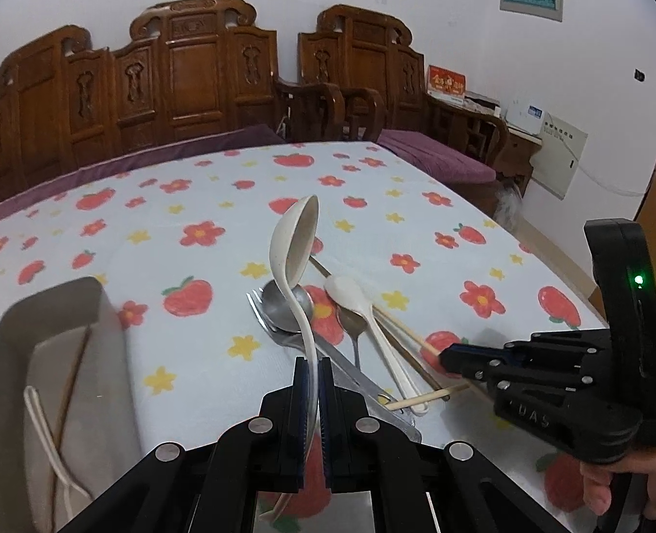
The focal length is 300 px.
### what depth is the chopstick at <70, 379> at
6.5 in

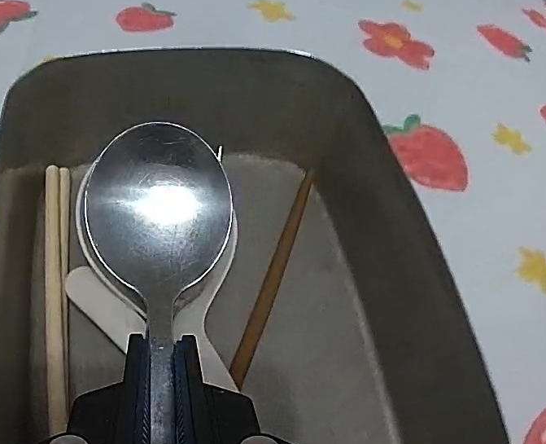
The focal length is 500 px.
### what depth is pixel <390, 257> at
6.3 in

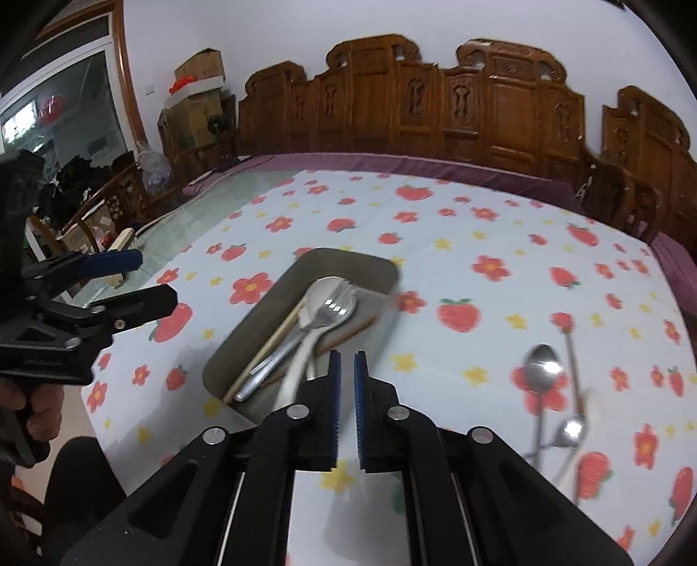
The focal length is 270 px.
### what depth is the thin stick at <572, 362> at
8.3 in

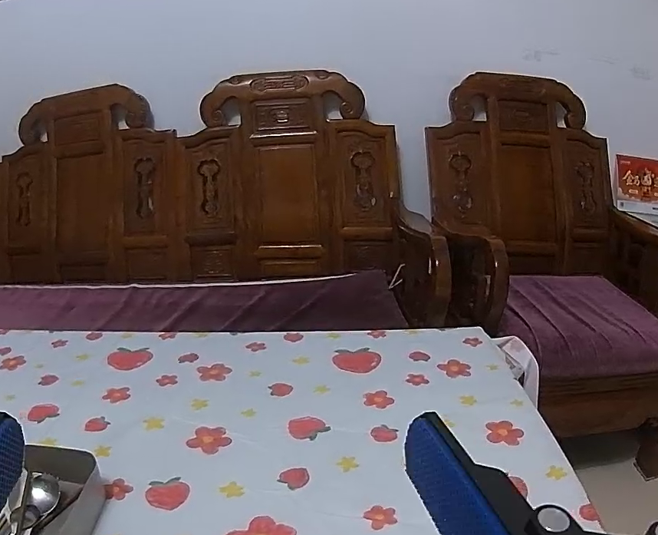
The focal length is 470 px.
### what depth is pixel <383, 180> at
57.7 in

